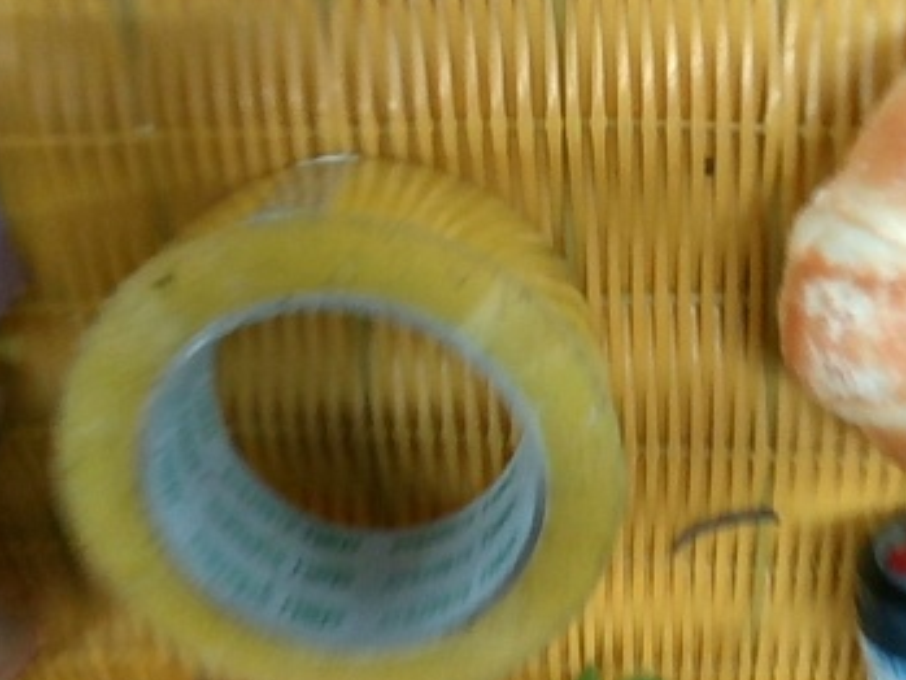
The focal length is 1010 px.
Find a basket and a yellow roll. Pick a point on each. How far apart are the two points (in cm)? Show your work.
Basket: at (629, 19), depth ≈ 19.8 cm
Yellow roll: at (302, 608), depth ≈ 22.1 cm
Gap in the image plane ≈ 13.9 cm
Depth gap = 22.1 - 19.8 = 2.3 cm
Distance = √(gap in the image plane² + depth gap²) = √(13.9² + 2.3²) = 14.1 cm
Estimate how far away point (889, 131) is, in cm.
17.8
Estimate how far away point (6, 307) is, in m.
0.216
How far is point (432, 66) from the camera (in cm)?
20.4
